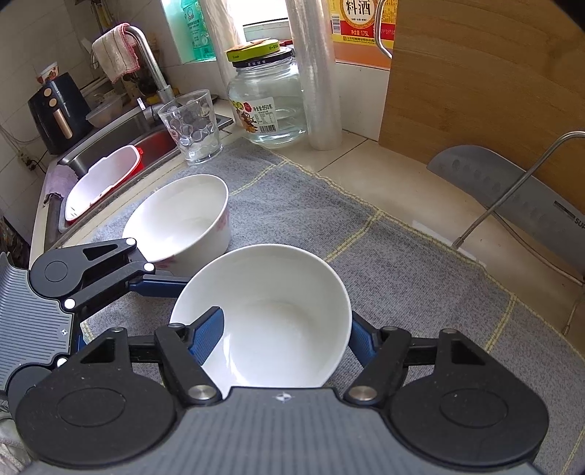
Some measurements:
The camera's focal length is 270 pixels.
<question>Checking: how far is the spot at (112, 98) from my camera right now? [millimetres]</question>
<answer>~795 millimeters</answer>
<question>Which one's further back, the grey cloth located at (329, 219) or the white bowl located at (278, 292)?</question>
<answer>The grey cloth</answer>
<question>Quick one: the sink located at (110, 146) nearer the lens than the tumbler located at (192, 124)?</question>
<answer>No</answer>
